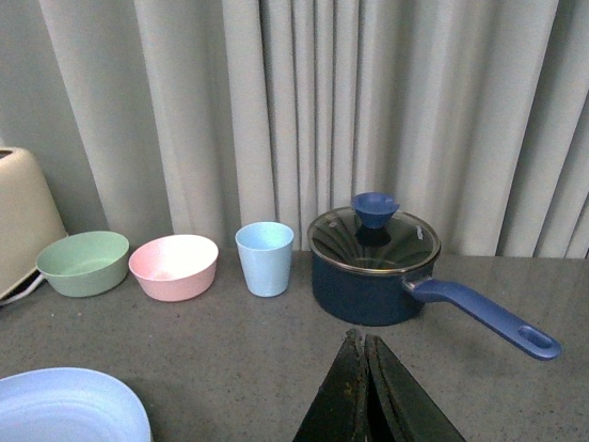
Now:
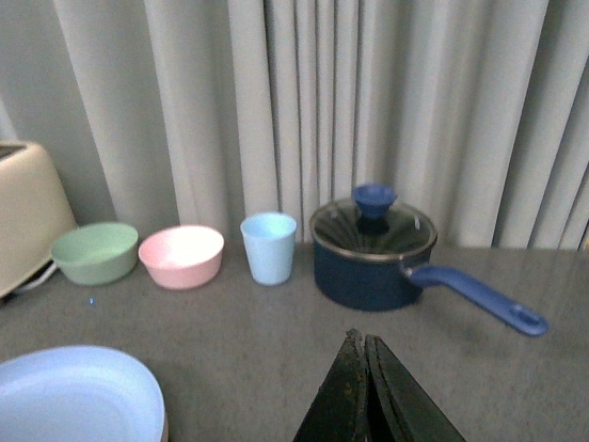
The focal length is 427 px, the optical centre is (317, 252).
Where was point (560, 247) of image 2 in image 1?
[567, 255]
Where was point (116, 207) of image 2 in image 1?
[107, 215]
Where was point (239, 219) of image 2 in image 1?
[234, 227]
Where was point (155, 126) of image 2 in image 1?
[147, 130]
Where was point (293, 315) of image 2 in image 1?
[290, 330]
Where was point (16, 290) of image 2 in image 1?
[0, 303]
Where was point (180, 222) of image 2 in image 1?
[173, 231]
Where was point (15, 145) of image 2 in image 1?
[1, 150]
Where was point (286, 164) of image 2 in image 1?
[283, 171]
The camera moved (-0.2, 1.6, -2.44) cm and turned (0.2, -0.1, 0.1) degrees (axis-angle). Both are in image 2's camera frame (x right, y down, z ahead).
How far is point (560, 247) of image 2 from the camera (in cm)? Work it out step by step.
In image 1: (567, 255)
Lens distortion: small
Without the rotation = (567, 255) rotated by (-0.2, 0.1, -0.1) degrees = (568, 256)
Shift in y = 256 - 247 = 9 px, too small to triangulate
Estimated depth: about 71.5 cm
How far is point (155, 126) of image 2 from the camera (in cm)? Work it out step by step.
In image 1: (147, 130)
Lens distortion: small
Without the rotation = (147, 130) rotated by (-0.2, 0.1, -0.1) degrees = (148, 132)
Shift in x = 148 - 155 = -7 px, too small to triangulate
Estimated depth: about 64.3 cm
